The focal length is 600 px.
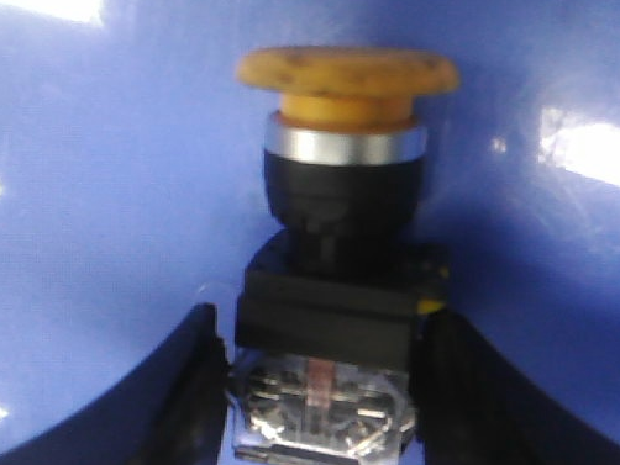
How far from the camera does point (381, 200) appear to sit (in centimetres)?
10.1

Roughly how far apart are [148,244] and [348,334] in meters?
0.063

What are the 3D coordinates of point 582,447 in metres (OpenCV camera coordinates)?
(0.035, 0.027, 0.077)

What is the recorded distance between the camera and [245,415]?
0.379ft

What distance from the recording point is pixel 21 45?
0.139 m

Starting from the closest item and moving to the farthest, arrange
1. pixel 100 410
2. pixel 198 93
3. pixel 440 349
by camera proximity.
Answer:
pixel 100 410, pixel 440 349, pixel 198 93

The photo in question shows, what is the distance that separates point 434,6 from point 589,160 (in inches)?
1.71

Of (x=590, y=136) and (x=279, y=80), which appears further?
(x=590, y=136)

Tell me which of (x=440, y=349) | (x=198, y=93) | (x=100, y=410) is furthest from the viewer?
(x=198, y=93)

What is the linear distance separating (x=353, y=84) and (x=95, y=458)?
62 millimetres

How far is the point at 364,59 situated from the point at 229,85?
4.5 cm

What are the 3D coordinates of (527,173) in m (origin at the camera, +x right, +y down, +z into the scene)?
(0.044, -0.012, 0.122)

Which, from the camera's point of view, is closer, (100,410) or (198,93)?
(100,410)

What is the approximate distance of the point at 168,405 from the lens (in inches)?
3.48

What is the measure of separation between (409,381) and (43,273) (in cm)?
9.4

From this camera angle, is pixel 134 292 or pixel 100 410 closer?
pixel 100 410

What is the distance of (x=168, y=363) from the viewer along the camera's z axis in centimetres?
9.8

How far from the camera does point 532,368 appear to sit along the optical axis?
0.430ft

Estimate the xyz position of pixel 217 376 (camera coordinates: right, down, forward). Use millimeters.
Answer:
(-17, 26, 113)

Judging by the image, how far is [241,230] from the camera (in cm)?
13.9

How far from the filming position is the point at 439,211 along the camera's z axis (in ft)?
0.420

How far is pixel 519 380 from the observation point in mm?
92

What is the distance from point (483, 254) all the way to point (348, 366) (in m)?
0.041
